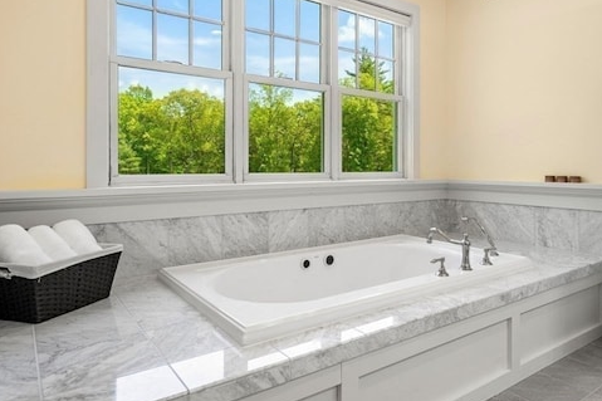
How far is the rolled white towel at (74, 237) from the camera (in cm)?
181.9
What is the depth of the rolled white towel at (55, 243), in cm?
170.1
